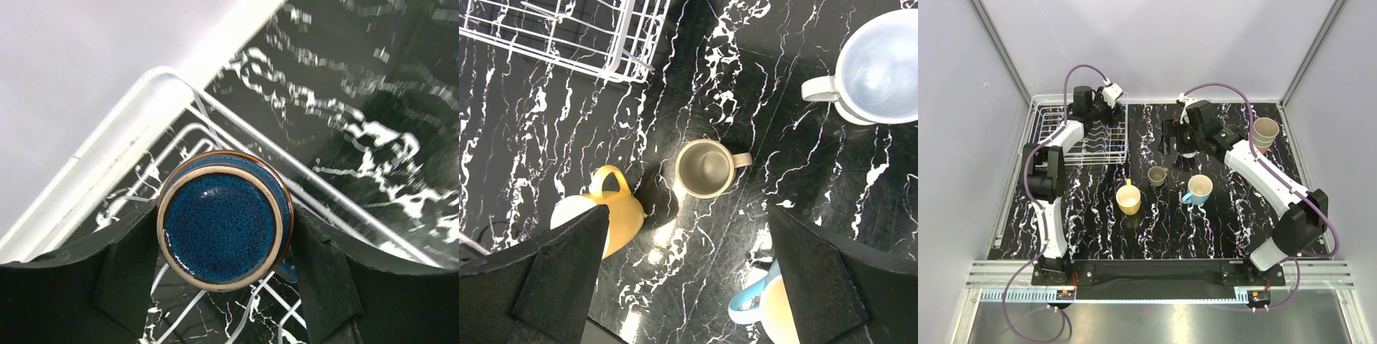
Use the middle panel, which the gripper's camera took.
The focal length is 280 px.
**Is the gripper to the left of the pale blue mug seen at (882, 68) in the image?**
Yes

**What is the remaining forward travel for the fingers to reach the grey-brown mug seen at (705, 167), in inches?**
About 6.4 in along the axis.

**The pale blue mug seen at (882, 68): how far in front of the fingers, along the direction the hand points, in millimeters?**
171 mm more.

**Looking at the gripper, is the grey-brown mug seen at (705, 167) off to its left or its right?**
Hmm, right.

